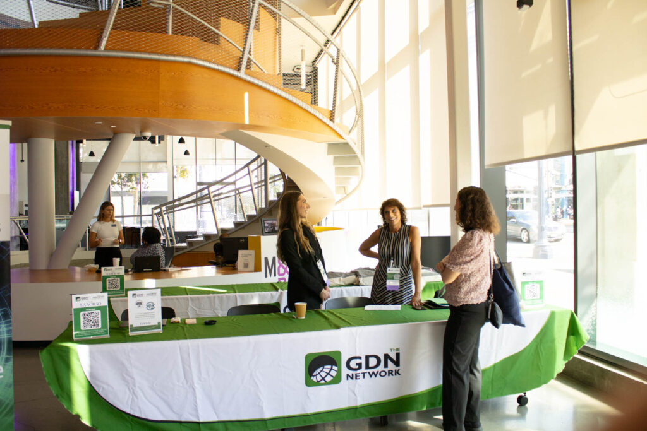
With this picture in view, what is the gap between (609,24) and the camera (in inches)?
130

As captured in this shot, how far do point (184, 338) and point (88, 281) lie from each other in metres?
3.13

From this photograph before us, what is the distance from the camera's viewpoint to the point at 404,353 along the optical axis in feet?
9.27

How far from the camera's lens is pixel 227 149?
59.8 feet

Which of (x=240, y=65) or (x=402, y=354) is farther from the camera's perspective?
(x=240, y=65)

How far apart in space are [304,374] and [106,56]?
3707mm

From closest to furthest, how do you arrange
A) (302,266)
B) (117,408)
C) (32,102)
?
(117,408), (302,266), (32,102)

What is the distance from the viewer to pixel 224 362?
8.33 ft

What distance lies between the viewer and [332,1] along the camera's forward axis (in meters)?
9.51

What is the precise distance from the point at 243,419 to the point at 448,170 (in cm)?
416

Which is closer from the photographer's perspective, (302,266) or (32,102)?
(302,266)

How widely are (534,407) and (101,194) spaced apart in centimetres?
533

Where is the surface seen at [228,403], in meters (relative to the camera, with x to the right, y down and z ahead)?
(-0.51, 1.01, 2.54)

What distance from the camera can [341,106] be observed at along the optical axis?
1070 cm

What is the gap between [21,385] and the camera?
3898 mm

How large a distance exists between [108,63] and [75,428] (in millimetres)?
3297

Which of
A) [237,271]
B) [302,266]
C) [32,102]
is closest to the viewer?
[302,266]

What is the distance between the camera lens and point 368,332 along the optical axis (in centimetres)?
276

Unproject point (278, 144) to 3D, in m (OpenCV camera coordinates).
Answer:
(-0.60, -0.96, 6.36)

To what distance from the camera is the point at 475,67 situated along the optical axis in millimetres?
5547

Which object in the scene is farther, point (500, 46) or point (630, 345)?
point (500, 46)

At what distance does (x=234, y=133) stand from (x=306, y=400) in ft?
13.1

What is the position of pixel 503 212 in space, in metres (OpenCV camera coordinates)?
(2.02, -0.03, 5.28)
